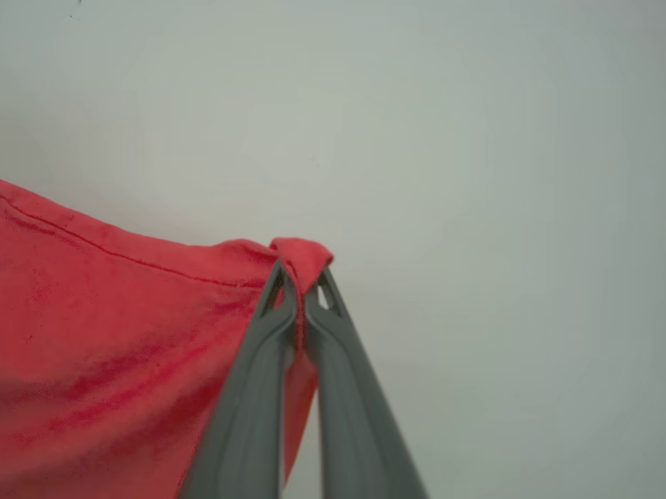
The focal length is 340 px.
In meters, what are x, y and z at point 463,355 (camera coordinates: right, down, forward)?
(0.142, 0.117, 0.392)

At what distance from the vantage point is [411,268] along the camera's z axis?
37.7 cm

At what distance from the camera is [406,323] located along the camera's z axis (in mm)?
392

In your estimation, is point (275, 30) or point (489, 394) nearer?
point (275, 30)

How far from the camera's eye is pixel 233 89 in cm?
36.3

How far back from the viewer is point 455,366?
39.6 cm

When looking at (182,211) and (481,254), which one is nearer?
(481,254)

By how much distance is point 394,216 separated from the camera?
1.216ft

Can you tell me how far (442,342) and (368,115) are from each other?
259 mm

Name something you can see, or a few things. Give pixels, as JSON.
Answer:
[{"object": "garment", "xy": [26, 333]}]

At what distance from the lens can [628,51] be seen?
0.34 meters

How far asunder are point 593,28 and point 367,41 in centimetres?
21.2

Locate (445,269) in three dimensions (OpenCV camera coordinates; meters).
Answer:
(0.118, 0.021, 0.374)

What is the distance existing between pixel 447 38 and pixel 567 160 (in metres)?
0.16

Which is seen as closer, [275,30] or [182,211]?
[275,30]

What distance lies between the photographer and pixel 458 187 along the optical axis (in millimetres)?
359

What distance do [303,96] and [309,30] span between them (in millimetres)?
65

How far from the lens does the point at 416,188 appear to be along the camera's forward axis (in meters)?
0.36
